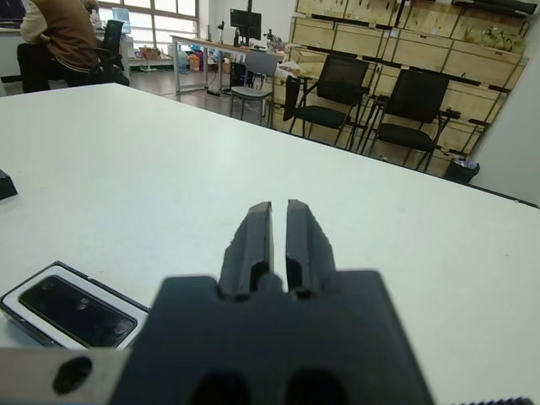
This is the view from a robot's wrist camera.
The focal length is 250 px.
1. The spot at pixel (118, 218) and the spot at pixel (446, 169): distance? Give it in meters. Return JSON.
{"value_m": 2.86}
2. For the spot at pixel (510, 93) and the spot at pixel (191, 116), how much farther from the camera is the first? Give it in meters. Return JSON.
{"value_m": 1.37}
3. I'm trying to figure out if the spot at pixel (375, 224) or the spot at pixel (446, 169) is closer to the camera. Which? Return JSON.
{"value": "spot at pixel (375, 224)"}
4. In three-dimensional space, how far apart are the spot at pixel (191, 116) and the spot at pixel (375, 224)? Give it in meters. Return JSON.
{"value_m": 0.56}
5. Using depth, how far is the spot at pixel (187, 53) from the spot at pixel (510, 93)? Give it in meters. Return JSON.
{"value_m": 4.89}
6. Along the viewing direction, how far away is the spot at pixel (187, 53)? Give it in meters. Return JSON.
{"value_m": 4.64}
7. How far into the scene is the spot at pixel (118, 218), counting from the camera? Give it in meters. Return JSON.
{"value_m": 0.29}
